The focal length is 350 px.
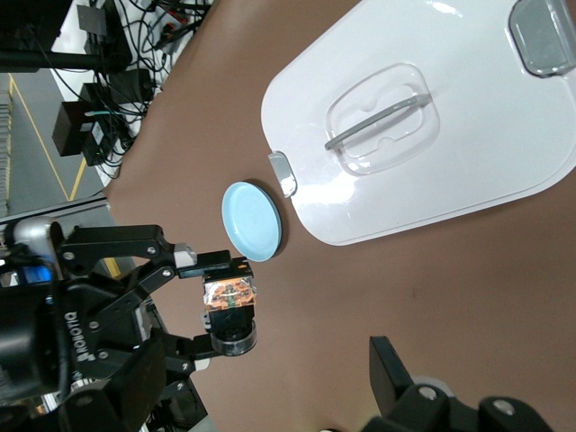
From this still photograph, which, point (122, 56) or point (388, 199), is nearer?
point (388, 199)

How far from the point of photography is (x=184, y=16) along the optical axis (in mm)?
747

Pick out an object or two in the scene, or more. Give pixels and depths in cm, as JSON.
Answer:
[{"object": "held switch", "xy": [229, 300], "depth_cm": 24.6}]

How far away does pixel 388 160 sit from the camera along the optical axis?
0.383 metres

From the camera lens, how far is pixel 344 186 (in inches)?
16.91

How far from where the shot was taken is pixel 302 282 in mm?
749

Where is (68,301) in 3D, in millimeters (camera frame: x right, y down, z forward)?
(-156, 60, 243)

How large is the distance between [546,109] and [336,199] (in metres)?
0.230

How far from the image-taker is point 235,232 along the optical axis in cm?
84.3

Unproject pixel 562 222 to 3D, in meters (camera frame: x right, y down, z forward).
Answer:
(0.330, 0.006, 0.417)

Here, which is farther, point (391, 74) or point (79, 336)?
point (391, 74)

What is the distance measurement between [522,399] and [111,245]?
1.944ft

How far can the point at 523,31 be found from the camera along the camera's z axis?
0.273m

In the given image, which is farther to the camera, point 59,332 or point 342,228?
point 342,228

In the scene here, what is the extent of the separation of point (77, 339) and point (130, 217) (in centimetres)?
109.0

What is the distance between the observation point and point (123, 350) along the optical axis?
0.258m

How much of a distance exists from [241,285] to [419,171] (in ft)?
0.745

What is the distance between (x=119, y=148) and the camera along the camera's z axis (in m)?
1.142
